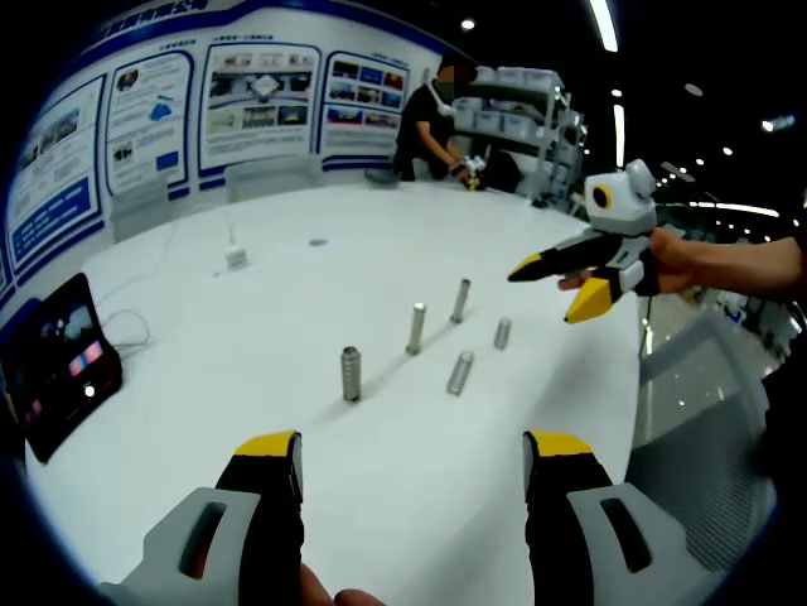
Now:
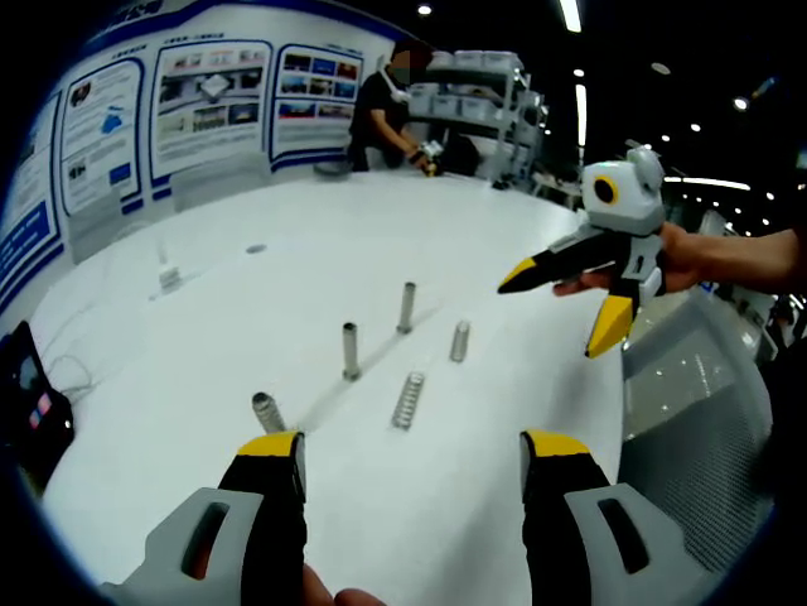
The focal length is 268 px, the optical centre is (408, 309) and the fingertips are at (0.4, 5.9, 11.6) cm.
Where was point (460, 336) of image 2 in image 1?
[503, 329]
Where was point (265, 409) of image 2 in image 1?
[352, 360]
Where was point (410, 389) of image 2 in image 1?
[462, 366]
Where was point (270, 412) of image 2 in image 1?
[354, 364]
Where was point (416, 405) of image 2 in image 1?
[466, 379]
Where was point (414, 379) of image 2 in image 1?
[465, 357]
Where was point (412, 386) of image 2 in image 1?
[464, 364]
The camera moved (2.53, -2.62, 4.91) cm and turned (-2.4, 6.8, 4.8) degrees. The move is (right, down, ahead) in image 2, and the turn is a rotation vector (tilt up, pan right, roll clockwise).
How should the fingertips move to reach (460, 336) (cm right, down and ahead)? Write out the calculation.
Match in image 1: (503, 329)
Lens distortion: small
Without the rotation = (503, 329) rotated by (2.4, -6.8, -4.8) degrees = (469, 311)
Shift in y = 311 - 336 = -25 px
Pixels from centre = 311 - 309 = 2 px
Depth = (focal length · move down - pixels from centre · move ahead) / shift = (268 · (-2.62) - 2 · 4.91) / (-25) = (-702.16 - 9.82) / (-25) = -711.98 / (-25) = 28.5 cm
Right of the camera = (x - centre x) · depth / focal length = (460 - 408) · 28.5 / 268 = 5.5 cm
Down from the camera = (y - centre y) · depth / focal length = (336 - 309) · 28.5 / 268 = 2.9 cm
From the fingertips = (right, down, depth) - fingertips = (5.5, 2.9, 28.5) - (0.4, 5.9, 11.6) = (5.1, -3.0, 16.9) cm
Would the fingertips close on that exact spot? no
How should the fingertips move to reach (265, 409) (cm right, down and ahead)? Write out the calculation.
Match in image 1: (352, 360)
Lens distortion: too large to triangulate
Depth ≈ 13.6 cm
Right of the camera ≈ -8.6 cm
Down from the camera ≈ 6.0 cm
From the fingertips = (right, down, depth) - fingertips = (-8.6, 6.0, 13.6) - (0.4, 5.9, 11.6) = (-9.0, 0.1, 2.0) cm
Would the fingertips close on that exact spot? no
